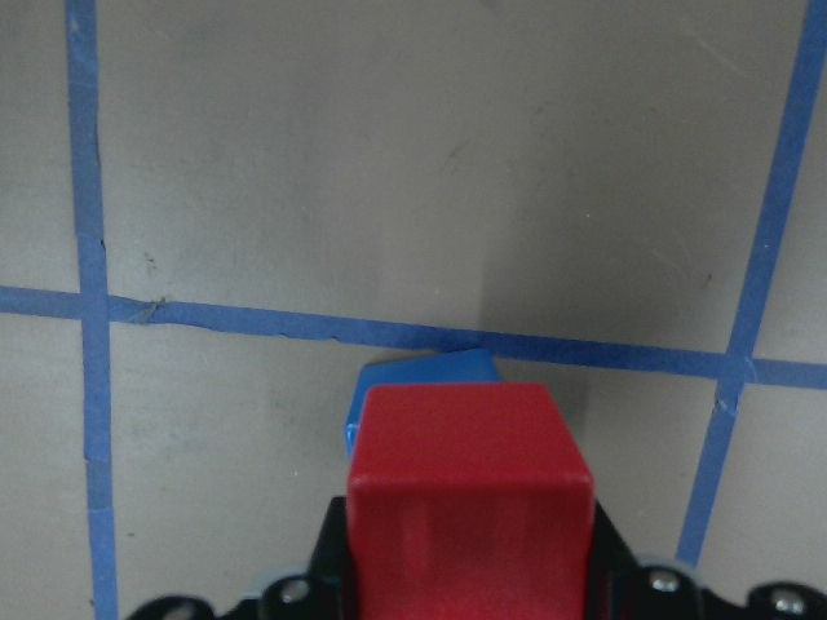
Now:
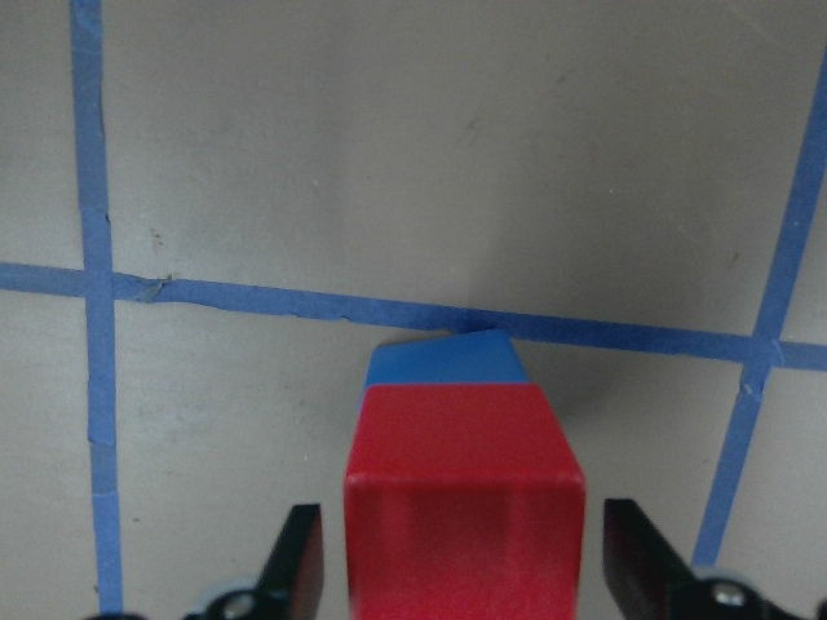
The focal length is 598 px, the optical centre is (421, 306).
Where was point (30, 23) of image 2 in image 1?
[28, 58]
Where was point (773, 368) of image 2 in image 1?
[746, 384]
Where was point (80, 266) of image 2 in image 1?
[76, 290]
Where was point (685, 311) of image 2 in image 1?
[661, 330]
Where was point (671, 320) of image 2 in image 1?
[647, 339]
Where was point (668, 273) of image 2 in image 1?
[644, 293]
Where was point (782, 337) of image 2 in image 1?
[754, 355]
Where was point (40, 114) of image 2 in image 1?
[38, 144]
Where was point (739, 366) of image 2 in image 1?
[714, 382]
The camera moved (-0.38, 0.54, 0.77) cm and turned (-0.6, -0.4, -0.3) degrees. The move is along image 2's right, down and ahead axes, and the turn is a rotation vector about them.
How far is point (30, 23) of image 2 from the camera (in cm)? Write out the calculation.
Same point in image 1: (28, 58)
Lens distortion: small
Corrected for the turn = (28, 58) rotated by (0.6, 0.4, 0.3) degrees = (34, 50)
Shift in y = 50 - 23 = 27 px
Pixels from centre = 50 - 306 = -256 px
Depth = (focal length × move down - pixels from centre × move ahead) / shift = (598 × 0.54 - (-256) × 0.77) / 27 = (322.92 - (-197.12)) / 27 = 520.04 / 27 = 19.3 cm
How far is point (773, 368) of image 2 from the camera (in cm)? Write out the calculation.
Same point in image 1: (746, 384)
Lens distortion: small
Corrected for the turn = (746, 384) rotated by (0.6, 0.4, 0.3) degrees = (751, 380)
Shift in x = 751 - 773 = -22 px
Pixels from centre = 751 - 421 = 330 px
Depth = (focal length × move right - pixels from centre × move ahead) / shift = (598 × (-0.38) - 330 × 0.77) / (-22) = (-227.24 - 254.1) / (-22) = -481.34 / (-22) = 21.9 cm
